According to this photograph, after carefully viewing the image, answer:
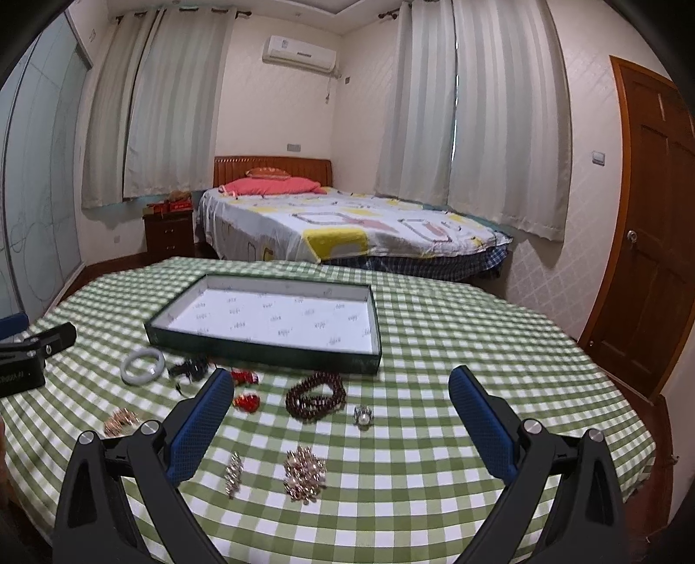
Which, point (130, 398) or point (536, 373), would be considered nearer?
point (130, 398)

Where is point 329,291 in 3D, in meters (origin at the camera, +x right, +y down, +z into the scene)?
(-0.018, -0.012, 0.490)

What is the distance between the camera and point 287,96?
2.261 meters

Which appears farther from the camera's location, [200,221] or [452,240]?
[200,221]

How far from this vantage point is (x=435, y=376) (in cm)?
31.7

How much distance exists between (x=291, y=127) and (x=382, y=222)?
2228 mm

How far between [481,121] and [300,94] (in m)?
2.029

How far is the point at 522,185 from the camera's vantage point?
1.246 metres

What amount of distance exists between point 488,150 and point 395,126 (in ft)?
2.996

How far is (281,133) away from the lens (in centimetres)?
242.8

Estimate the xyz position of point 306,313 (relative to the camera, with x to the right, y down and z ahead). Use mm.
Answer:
(-55, 26, 442)

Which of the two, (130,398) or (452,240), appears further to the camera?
(452,240)

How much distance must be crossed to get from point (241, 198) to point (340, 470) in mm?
1914

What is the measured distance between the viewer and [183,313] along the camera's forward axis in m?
0.403

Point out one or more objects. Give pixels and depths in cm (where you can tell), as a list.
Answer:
- shallow dark green tray [265,345]: 29.9 cm
- wooden door [647,243]
- pale jade bangle [142,366]
- dark beaded bracelet [316,396]
- green checked tablecloth [455,347]: 37.9 cm
- small silver ring [362,414]

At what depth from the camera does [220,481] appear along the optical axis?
16.8 cm

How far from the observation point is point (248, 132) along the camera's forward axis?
2225 millimetres

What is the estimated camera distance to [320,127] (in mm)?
2638
